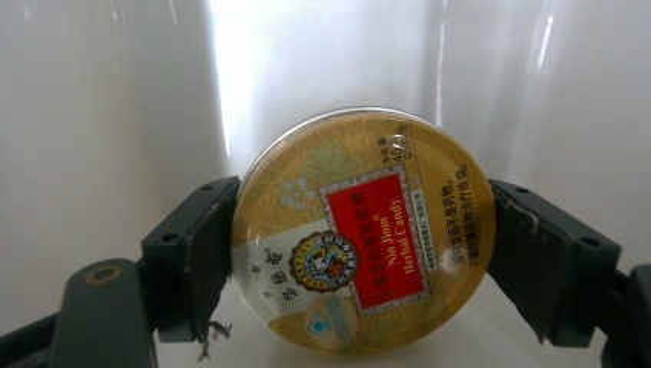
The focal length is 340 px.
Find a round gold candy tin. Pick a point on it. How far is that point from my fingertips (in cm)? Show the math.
Where the fingertips would meet: at (351, 203), depth ≈ 11.2 cm
Round gold candy tin: at (364, 218), depth ≈ 8.2 cm
Ahead = object depth - fingertip depth = 8.2 - 11.2 = -3.0 cm
Right of the fingertips ≈ 0.1 cm
Down from the fingertips ≈ 0.2 cm
Straight-line distance = √(ahead² + right² + down²) = √((-3.0)² + 0.1² + 0.2²) = 3.0 cm
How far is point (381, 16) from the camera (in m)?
0.120
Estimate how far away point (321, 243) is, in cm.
8.3
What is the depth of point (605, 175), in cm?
15.0
